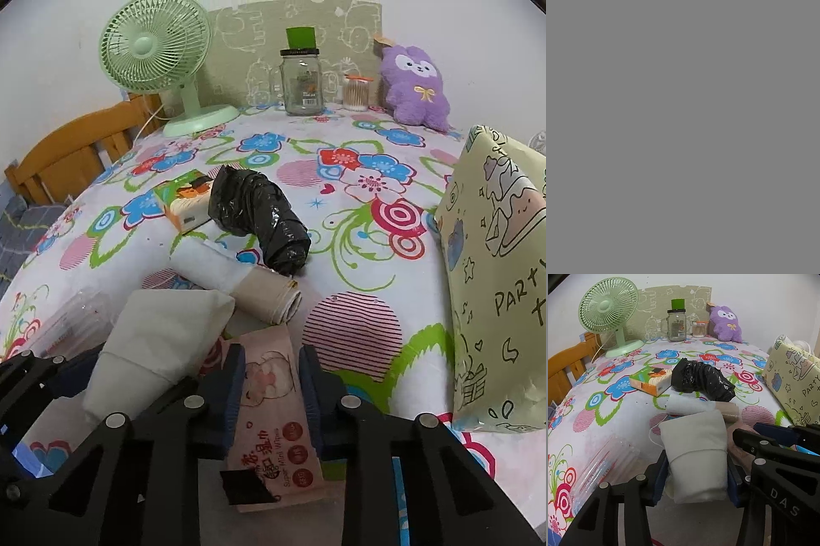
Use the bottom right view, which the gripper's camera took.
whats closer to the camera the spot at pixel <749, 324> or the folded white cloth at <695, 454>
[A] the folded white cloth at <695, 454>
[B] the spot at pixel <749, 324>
A
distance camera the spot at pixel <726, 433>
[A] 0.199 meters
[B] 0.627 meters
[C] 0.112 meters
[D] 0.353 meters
C
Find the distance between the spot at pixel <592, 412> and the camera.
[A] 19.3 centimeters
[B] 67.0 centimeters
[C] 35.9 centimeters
A
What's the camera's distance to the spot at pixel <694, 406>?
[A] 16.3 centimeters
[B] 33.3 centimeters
A
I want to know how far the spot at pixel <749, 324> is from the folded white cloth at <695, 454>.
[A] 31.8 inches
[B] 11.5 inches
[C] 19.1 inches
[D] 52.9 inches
A
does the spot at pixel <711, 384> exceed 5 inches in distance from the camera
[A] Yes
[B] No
A
